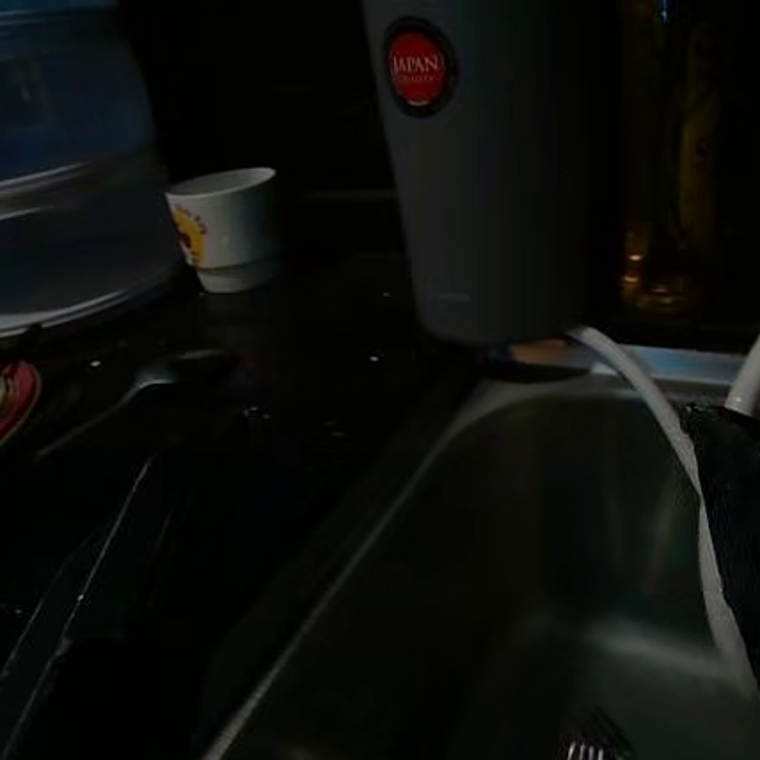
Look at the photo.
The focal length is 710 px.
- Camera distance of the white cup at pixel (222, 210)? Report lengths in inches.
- 21 in.
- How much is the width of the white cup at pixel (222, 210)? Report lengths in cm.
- 7 cm.
